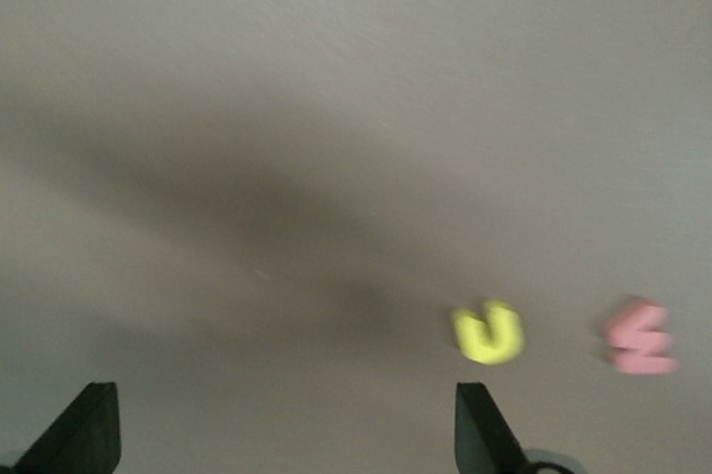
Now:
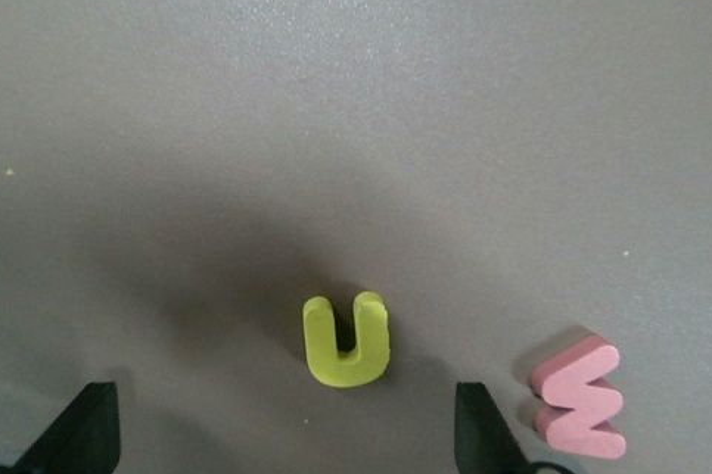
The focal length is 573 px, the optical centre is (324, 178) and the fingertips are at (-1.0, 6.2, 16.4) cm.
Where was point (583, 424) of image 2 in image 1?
[643, 356]
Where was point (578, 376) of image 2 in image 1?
[635, 326]
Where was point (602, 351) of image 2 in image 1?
[652, 309]
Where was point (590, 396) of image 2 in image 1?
[646, 339]
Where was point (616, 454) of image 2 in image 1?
[672, 370]
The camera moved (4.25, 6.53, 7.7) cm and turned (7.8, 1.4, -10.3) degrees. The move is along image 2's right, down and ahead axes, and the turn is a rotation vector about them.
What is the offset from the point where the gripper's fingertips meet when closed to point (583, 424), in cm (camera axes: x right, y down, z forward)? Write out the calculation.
Same point in image 1: (643, 356)
Lens distortion: small
Corrected for the turn = (643, 356) rotated by (-7.8, -1.4, 10.3) degrees = (598, 500)
Parallax in y = 500 - 424 = 76 px
Pixels from centre = 500 - 178 = 322 px
Depth = (focal length * move down - pixels from centre * move ahead) / parallax = (573 * 6.53 - 322 * 7.7) / 76 = (3741.69 - 2479.4) / 76 = 1262.29 / 76 = 16.6 cm
Right of the camera = (x - centre x) * depth / focal length = (583 - 324) * 16.6 / 573 = 7.5 cm
Down from the camera = (y - centre y) * depth / focal length = (424 - 178) * 16.6 / 573 = 7.1 cm
Offset = (right, down, depth) - fingertips = (7.5, 7.1, 16.6) - (-1.0, 6.2, 16.4) = (8.5, 0.9, 0.2) cm
Between the fingers? no
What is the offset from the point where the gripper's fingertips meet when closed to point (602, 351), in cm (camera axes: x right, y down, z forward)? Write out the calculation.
Same point in image 1: (652, 309)
Lens distortion: small
Corrected for the turn = (652, 309) rotated by (-7.8, -1.4, 10.3) degrees = (612, 450)
Parallax in y = 450 - 351 = 99 px
Pixels from centre = 450 - 178 = 272 px
Depth = (focal length * move down - pixels from centre * move ahead) / parallax = (573 * 6.53 - 272 * 7.7) / 99 = (3741.69 - 2094.4) / 99 = 1647.29 / 99 = 16.6 cm
Right of the camera = (x - centre x) * depth / focal length = (602 - 324) * 16.6 / 573 = 8.1 cm
Down from the camera = (y - centre y) * depth / focal length = (351 - 178) * 16.6 / 573 = 5.0 cm
Offset = (right, down, depth) - fingertips = (8.1, 5.0, 16.6) - (-1.0, 6.2, 16.4) = (9.1, -1.2, 0.2) cm
Between the fingers? no
